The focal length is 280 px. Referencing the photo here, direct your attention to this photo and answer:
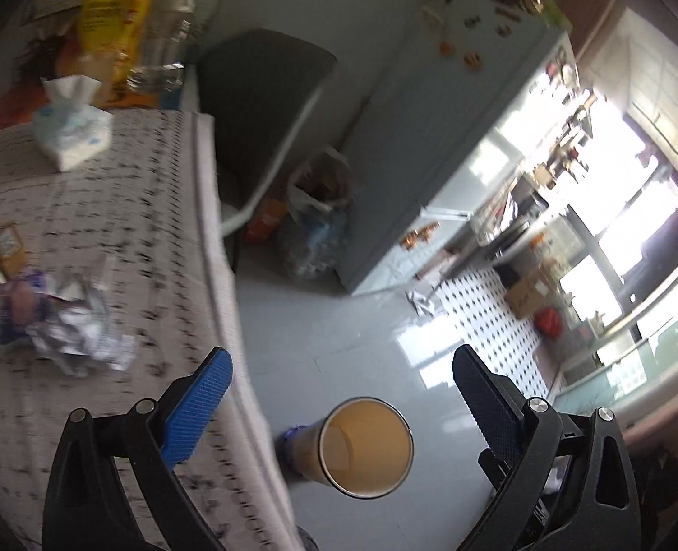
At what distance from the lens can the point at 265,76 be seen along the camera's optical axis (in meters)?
0.648

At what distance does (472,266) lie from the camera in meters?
1.839

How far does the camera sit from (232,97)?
68.3 cm

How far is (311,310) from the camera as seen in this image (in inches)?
46.68

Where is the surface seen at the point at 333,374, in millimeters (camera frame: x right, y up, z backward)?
(-23, -391, -1054)

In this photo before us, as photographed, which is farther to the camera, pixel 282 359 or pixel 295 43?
pixel 282 359

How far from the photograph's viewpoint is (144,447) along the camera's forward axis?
46 millimetres

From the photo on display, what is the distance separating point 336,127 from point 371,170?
264mm

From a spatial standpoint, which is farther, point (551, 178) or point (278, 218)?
point (551, 178)

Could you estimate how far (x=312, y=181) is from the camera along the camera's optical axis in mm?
1099

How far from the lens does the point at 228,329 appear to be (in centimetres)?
22.9

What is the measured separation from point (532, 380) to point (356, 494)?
2.009 meters

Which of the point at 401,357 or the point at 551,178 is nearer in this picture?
the point at 401,357

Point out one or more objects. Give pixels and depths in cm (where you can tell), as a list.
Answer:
- tissue pack (70, 136)
- round trash bin (372, 426): 64.1 cm
- patterned tablecloth (129, 216): 22.6 cm

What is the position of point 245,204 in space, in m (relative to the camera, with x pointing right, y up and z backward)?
(-0.264, 0.198, -0.732)

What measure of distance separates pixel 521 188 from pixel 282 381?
1.577 meters

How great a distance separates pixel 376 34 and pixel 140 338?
3.834 feet

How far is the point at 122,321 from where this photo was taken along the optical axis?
0.568 feet
